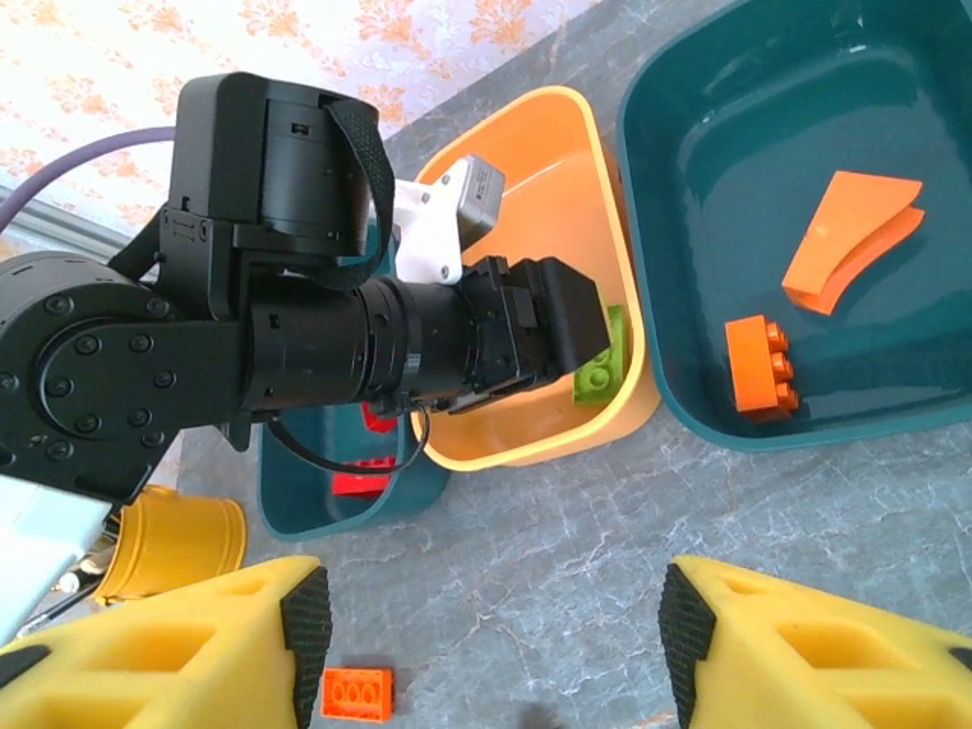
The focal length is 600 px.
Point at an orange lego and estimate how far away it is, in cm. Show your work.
Position in the image: (757, 342)
Opposite edges: (751, 318), (770, 419)
Span in pixels = √((770 − 751)² + (419 − 318)²) = 103 px
True span ≈ 5.2 cm
Depth = focal length × true span / span in pixels = 600 × 5.2 / 103 = 30.3 cm
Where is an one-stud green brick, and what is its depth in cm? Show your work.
Position in the image: (599, 380)
Opposite edges: (585, 404), (625, 327)
Span in pixels = √((625 − 585)² + (404 − 327)²) = 87 px
True span ≈ 5.4 cm
Depth = focal length × true span / span in pixels = 600 × 5.4 / 87 = 37.2 cm
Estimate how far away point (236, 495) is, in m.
0.605
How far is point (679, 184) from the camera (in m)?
0.379
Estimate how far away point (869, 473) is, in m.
0.282
